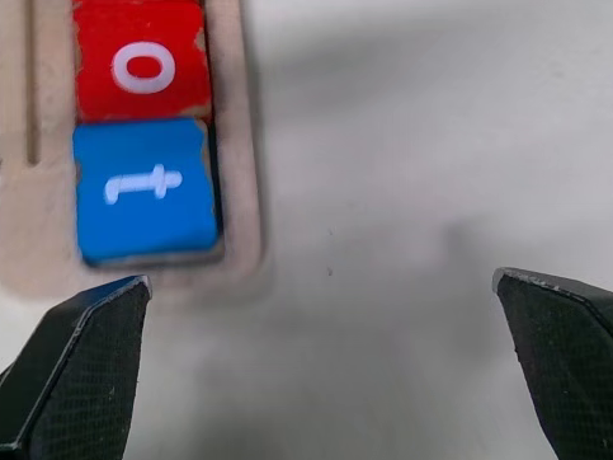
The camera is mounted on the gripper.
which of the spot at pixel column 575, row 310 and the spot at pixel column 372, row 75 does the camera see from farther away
spot at pixel column 372, row 75

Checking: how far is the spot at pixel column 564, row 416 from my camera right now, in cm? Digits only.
8.1

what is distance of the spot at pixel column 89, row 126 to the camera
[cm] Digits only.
12.0

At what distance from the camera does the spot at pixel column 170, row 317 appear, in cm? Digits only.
12.7

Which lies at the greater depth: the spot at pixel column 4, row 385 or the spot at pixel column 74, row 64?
spot at pixel column 74, row 64

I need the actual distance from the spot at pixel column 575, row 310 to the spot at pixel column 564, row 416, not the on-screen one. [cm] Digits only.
1.8

